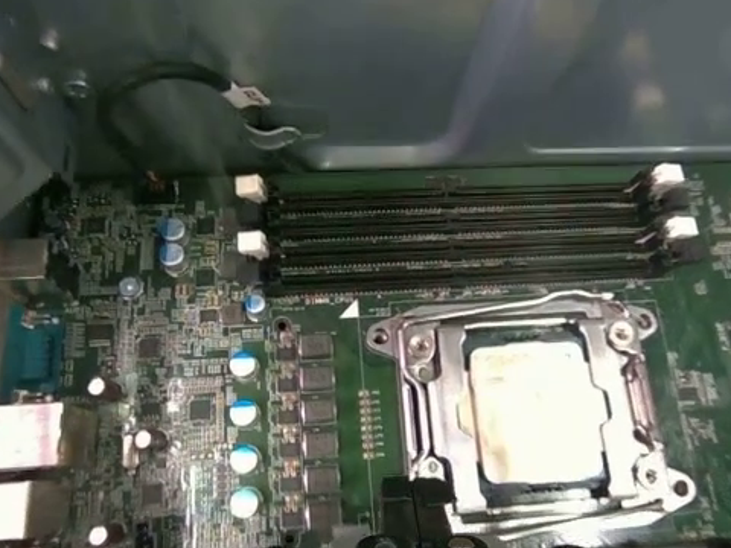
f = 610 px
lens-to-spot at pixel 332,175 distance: 8.7in
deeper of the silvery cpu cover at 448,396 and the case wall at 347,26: The silvery cpu cover
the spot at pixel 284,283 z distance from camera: 7.9in
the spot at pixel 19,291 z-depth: 7.2in
